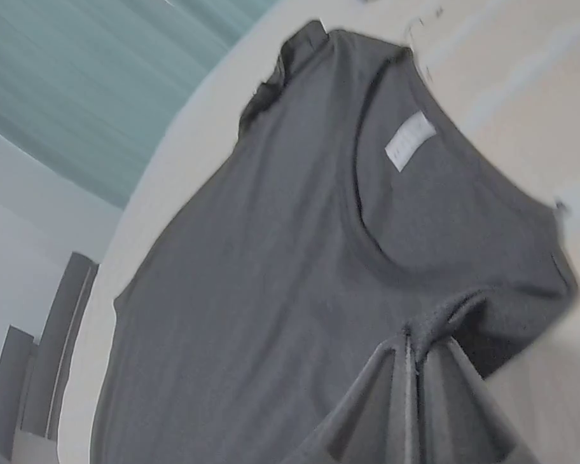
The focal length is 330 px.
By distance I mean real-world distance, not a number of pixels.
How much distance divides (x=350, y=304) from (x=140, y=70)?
6.586 ft

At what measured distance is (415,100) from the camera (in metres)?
0.184

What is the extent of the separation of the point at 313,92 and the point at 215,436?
29.4cm

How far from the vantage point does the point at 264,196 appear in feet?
0.955

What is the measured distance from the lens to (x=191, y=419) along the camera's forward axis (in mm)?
244

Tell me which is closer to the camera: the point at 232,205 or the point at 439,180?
the point at 439,180

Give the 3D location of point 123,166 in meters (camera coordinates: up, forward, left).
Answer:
(0.412, 2.351, 1.211)

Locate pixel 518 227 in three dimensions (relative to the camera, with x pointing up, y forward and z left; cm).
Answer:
(-0.1, 10.3, -8.3)

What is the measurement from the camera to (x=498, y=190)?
116mm

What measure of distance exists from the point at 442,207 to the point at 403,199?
0.025 m

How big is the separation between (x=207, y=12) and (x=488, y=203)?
1.750m

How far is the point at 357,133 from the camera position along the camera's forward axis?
218 mm

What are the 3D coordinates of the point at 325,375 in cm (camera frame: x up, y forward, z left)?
(-6.9, 15.7, -1.4)

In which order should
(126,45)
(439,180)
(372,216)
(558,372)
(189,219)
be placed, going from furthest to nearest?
(126,45), (189,219), (372,216), (439,180), (558,372)

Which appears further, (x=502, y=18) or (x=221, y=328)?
(x=221, y=328)

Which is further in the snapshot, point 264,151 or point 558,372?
point 264,151

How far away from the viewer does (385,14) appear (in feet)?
0.930

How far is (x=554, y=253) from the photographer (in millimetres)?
87

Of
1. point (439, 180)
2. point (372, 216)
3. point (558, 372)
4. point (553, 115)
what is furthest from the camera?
point (372, 216)

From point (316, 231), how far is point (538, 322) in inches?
5.43

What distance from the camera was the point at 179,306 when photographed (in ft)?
1.117

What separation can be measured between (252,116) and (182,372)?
0.957 feet

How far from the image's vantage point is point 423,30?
21.5 centimetres
